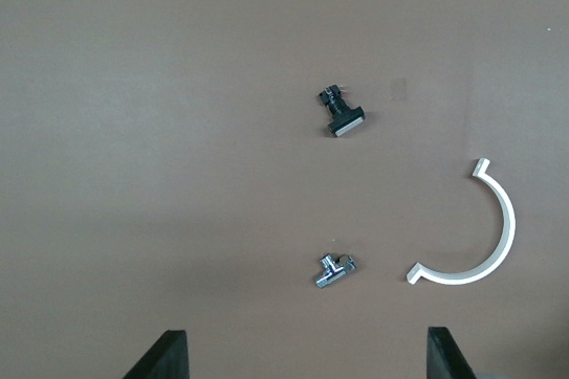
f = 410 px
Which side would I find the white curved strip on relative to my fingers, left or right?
Right
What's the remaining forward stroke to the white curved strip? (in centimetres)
About 37.3 cm
